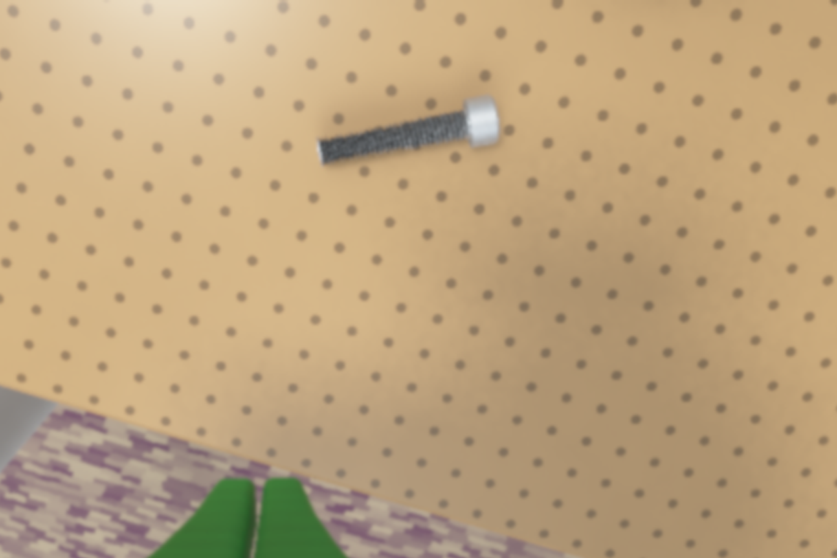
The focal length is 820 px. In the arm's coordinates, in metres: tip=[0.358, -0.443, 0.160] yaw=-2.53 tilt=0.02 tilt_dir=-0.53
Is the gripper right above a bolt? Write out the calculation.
Bolt: at (419, 133)
Going straight down, the gripper lands at: (304, 265)
Offset right in the picture ≈ 0.030 m
Offset up in the picture ≈ 0.036 m
Picture right, in the arm's axes = (cos(yaw), sin(yaw)) = (cos(-2.53), sin(-2.53)) = (-0.819, -0.574)
Picture up, in the arm's axes = (-sin(yaw), cos(yaw)) = (0.574, -0.819)
Move = offset right × picture right + offset up × picture up = 0.030 × (-0.819, -0.574) + 0.036 × (0.574, -0.819) = (-0.004, -0.047) m
Goal = tip + move = (0.358, -0.443) + (-0.004, -0.047) = (0.354, -0.490) m
Length of the move = √((-0.004)² + (-0.047)²) = 0.047 m
Lined up (within 0.02 m)? 0.047 ≥ 0.02, so no
